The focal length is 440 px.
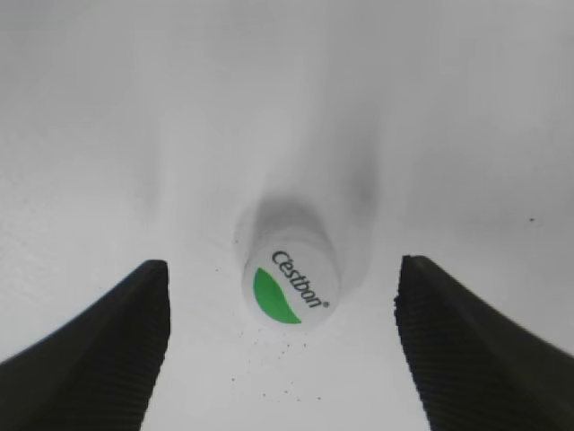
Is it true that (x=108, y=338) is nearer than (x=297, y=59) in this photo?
Yes

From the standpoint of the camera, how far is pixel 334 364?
146 millimetres

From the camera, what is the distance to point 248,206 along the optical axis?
13.7 cm

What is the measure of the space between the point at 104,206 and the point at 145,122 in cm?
3.1

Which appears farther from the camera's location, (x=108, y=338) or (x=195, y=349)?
(x=195, y=349)

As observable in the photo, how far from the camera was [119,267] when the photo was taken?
0.478 feet

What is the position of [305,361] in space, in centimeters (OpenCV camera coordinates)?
(0.5, 5.4, 14.7)

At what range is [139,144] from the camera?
136mm

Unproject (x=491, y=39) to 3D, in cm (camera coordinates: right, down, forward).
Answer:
(5.5, -4.3, 12.1)

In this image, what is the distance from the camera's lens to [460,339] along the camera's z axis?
0.276ft

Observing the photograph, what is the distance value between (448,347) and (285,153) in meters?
0.07

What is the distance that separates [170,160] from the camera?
13.7 centimetres

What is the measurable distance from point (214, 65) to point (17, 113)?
64 mm

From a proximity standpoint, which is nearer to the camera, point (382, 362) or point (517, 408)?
point (517, 408)

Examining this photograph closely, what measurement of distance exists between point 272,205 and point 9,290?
0.314 ft

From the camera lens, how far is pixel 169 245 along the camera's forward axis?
0.14m

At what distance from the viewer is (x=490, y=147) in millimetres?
127
